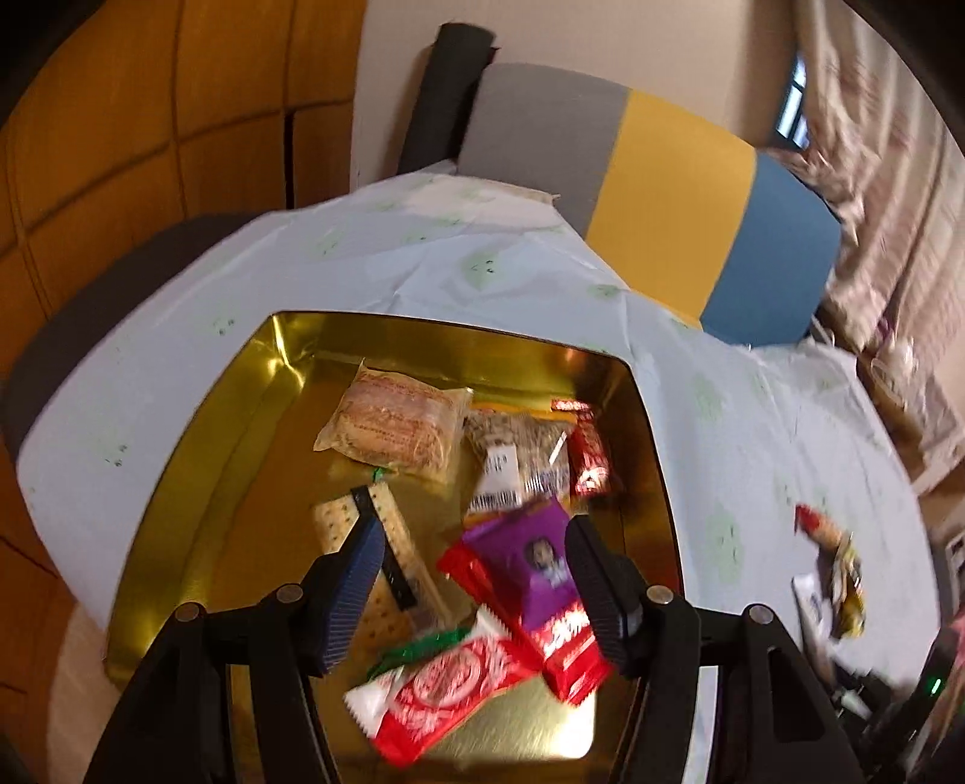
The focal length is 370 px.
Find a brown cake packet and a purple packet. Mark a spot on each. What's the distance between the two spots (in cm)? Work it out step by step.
Brown cake packet: pixel (395, 426), depth ≈ 22.4 cm
Purple packet: pixel (537, 555), depth ≈ 16.3 cm
Difference across the image ≈ 9.8 cm
Depth difference = 22.4 − 16.3 = 6.1 cm
Total distance = √(difference across the image² + depth difference²) = √(9.8² + 6.1²) = 11.5 cm
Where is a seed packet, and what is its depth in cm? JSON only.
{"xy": [519, 447], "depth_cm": 21.3}
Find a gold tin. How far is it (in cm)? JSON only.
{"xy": [199, 483], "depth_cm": 18.5}
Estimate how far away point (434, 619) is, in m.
0.163
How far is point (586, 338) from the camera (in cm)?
35.0
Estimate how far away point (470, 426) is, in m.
0.242
